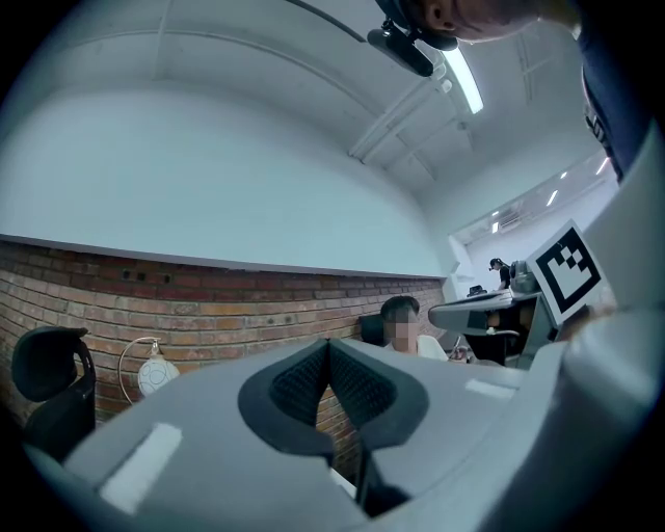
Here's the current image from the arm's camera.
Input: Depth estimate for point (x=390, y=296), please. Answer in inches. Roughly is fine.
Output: I'd estimate 50 inches.
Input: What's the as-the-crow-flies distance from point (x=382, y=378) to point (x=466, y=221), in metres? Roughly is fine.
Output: I get 3.06 metres.
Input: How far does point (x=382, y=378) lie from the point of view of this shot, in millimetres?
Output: I'd say 61 millimetres.
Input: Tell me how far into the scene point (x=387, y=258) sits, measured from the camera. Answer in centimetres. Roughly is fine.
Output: The depth is 119 centimetres.
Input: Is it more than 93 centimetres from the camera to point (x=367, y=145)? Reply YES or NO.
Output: YES
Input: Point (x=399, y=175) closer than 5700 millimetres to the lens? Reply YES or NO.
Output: YES
